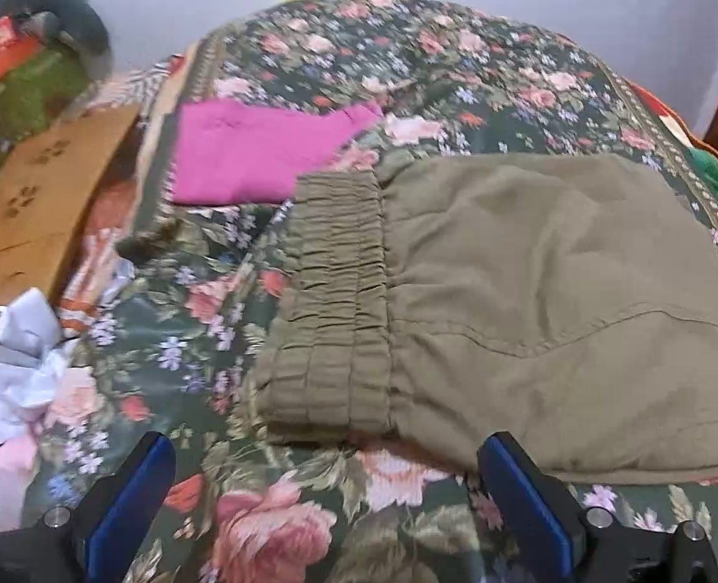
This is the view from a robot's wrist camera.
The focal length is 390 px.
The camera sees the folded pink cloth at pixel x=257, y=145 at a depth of 39.3cm.
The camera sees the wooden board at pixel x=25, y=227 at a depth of 37.8cm.
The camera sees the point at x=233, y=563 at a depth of 11.2cm.
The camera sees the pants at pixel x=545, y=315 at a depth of 14.6cm.
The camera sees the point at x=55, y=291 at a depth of 33.6cm.
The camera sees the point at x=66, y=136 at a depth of 52.1cm.
